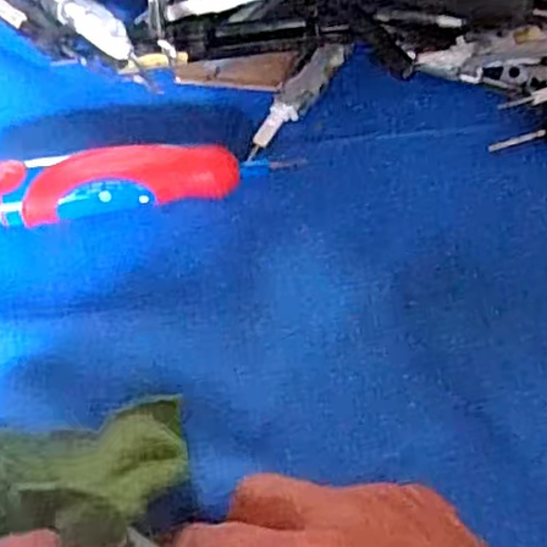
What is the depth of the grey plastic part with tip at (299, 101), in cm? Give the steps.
Endpoints: (350, 46), (248, 155)
Real span ≈ 7.8 cm
Span in the image = √((350 - 248)² + (155 - 46)²) = 149 px
Focal length ≈ 780 px
Depth = focal length × real span / span in the image = 780 × 7.8 / 149 = 40.8 cm
